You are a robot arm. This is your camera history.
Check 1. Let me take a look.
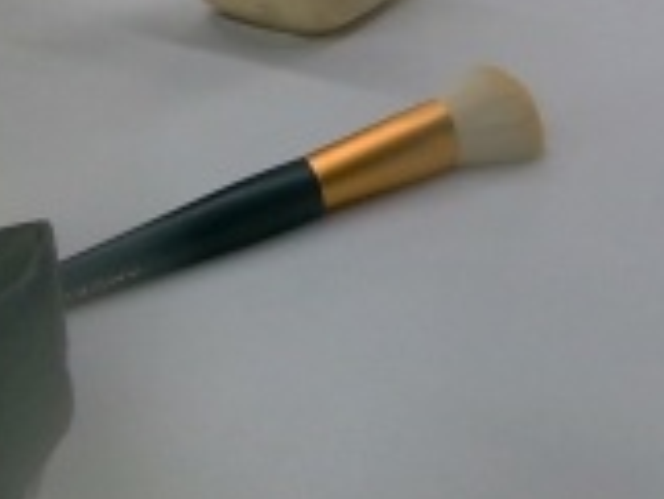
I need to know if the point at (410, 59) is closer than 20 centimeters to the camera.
No
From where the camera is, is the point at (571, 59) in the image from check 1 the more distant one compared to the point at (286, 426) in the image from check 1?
Yes
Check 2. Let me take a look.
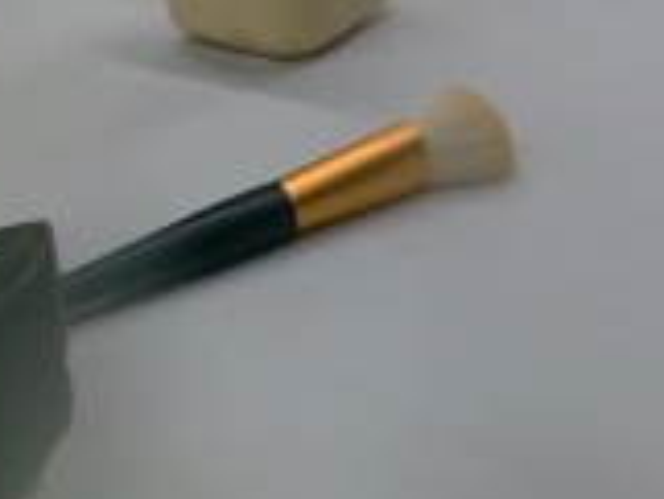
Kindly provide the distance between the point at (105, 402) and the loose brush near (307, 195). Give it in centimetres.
7.9 centimeters
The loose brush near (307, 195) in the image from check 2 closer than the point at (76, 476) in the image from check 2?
No
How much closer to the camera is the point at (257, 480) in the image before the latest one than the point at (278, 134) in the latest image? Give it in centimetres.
12.7 centimeters
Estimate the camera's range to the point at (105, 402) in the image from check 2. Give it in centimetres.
22.5 centimeters
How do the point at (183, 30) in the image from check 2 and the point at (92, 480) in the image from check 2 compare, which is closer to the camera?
The point at (92, 480) in the image from check 2
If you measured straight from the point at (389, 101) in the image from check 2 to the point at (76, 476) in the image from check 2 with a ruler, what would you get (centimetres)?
18.3 centimeters
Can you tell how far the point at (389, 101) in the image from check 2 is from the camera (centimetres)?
33.4 centimeters
